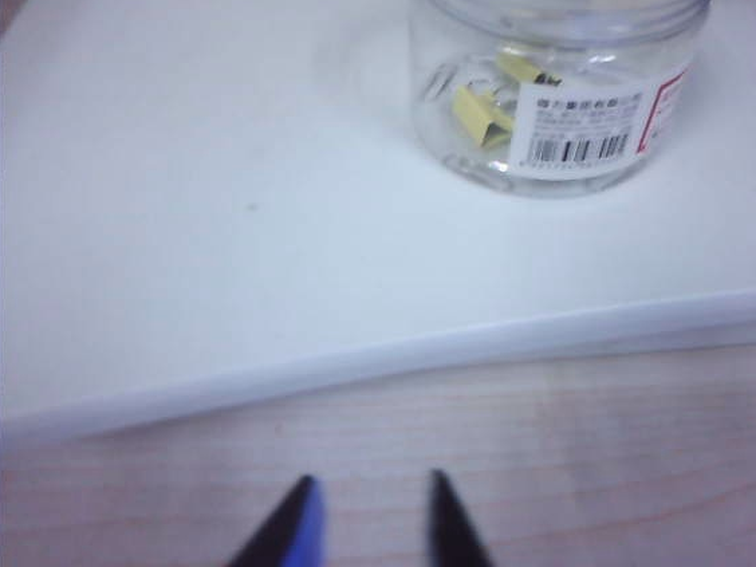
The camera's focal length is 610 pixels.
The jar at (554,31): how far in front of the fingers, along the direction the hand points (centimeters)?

11.7 cm or so.

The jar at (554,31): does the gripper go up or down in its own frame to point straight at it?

Move the gripper up.

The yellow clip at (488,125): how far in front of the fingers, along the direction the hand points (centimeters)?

13.1 cm or so.

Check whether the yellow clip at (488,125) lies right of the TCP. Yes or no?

yes

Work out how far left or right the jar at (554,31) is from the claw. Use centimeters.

Around 4.2 cm right.

